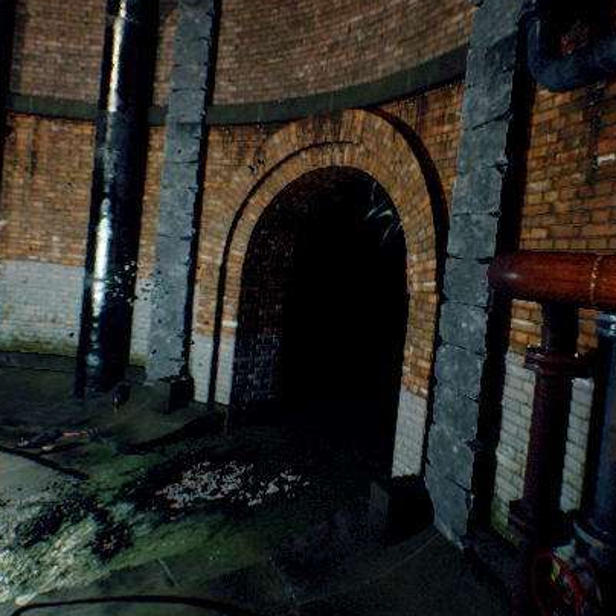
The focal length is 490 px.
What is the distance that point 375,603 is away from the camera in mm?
3849

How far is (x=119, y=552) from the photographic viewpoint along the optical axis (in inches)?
204

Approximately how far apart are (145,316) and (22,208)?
280 centimetres

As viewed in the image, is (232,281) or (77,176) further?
(77,176)

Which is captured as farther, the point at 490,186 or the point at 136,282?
the point at 136,282

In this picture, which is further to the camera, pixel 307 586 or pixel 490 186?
pixel 307 586

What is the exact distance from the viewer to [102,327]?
8.17 meters

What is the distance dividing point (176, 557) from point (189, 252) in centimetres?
446

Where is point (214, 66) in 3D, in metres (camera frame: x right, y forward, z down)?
(-1.43, 7.74, -3.81)

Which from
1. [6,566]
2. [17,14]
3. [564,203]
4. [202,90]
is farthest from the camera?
[17,14]

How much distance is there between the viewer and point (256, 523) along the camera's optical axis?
5.64 metres

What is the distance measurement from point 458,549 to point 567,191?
300 cm

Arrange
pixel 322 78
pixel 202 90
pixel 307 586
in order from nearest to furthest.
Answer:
pixel 307 586
pixel 322 78
pixel 202 90

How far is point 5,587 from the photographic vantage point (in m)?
5.00

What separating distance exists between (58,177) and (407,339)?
22.3 ft

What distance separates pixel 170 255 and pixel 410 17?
498 cm

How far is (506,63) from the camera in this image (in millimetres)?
3678

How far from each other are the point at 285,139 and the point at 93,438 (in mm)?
4801

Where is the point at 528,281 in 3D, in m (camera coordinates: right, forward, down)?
(0.91, 1.89, -0.11)

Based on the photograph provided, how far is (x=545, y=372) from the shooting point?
2711 mm

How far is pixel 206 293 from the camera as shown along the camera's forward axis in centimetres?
787

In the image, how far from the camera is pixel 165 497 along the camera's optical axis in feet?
20.2

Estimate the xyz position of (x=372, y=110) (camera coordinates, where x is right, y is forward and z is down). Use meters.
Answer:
(0.81, 5.82, -2.44)
